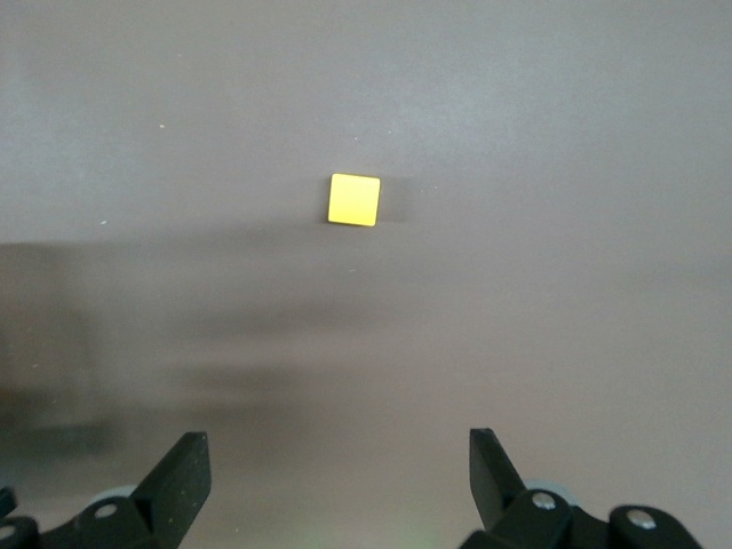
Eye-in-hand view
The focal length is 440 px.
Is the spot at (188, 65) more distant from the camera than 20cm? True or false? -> True
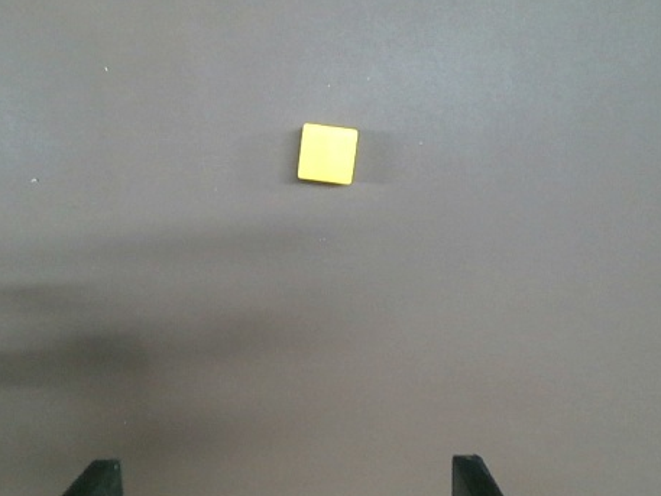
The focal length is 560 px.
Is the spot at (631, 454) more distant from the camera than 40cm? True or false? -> True
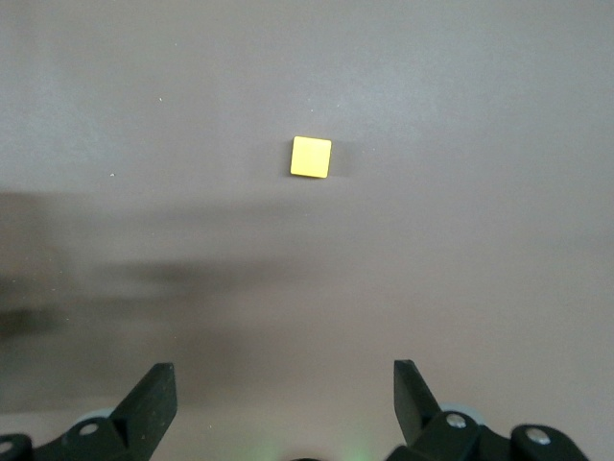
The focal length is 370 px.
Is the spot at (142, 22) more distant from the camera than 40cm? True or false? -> True
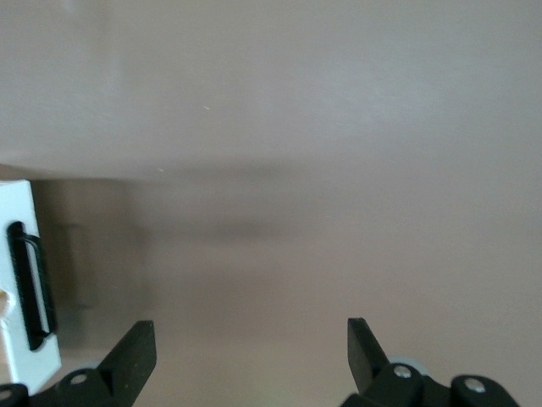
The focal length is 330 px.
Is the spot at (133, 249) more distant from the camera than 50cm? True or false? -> True
